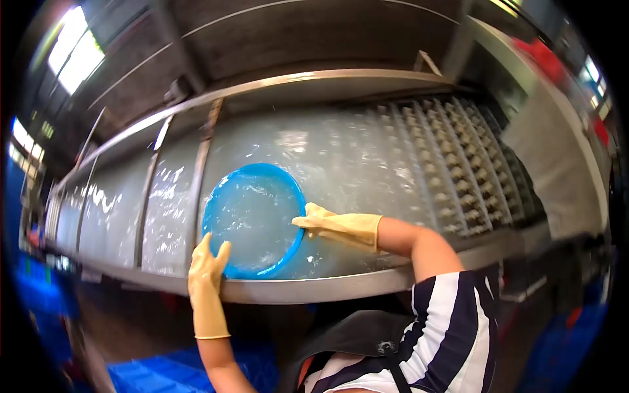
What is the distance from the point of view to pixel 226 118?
0.81 m

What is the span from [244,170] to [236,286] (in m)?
0.39

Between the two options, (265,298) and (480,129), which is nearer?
(265,298)

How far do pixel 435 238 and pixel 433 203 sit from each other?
1.015 ft

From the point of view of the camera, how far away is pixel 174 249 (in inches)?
24.26

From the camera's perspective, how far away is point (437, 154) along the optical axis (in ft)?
2.07

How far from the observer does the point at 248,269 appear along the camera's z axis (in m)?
0.56

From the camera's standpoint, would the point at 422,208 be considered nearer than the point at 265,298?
No

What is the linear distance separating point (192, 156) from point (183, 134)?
116 mm

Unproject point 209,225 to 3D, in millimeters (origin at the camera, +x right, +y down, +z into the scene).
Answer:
(-365, 91, 622)

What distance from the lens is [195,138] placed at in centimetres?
74.1

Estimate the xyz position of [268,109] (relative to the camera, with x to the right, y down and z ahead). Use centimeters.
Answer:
(-20.4, -37.3, 78.2)

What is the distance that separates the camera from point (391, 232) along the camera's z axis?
0.38m

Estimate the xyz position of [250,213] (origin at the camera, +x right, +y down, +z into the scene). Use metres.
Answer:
(-0.210, 0.047, 0.616)

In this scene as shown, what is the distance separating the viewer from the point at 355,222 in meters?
0.43

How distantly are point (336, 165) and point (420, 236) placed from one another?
38.1cm

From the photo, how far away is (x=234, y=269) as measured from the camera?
0.56 meters

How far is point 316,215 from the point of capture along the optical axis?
498 mm

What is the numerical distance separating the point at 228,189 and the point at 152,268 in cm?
47.5

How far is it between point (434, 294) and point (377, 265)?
329mm

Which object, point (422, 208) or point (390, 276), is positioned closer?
point (390, 276)
